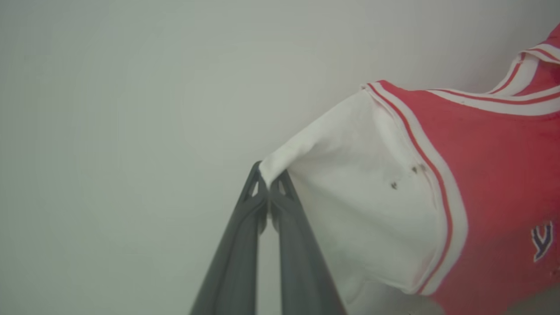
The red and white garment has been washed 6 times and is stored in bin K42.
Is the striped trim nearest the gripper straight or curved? The trim is curved.
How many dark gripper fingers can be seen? There are two dark gripper fingers.
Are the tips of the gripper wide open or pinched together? Pinched together
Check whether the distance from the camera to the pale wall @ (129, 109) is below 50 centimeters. Yes
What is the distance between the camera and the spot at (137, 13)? 23.1 centimeters.
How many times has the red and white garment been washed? 6 times
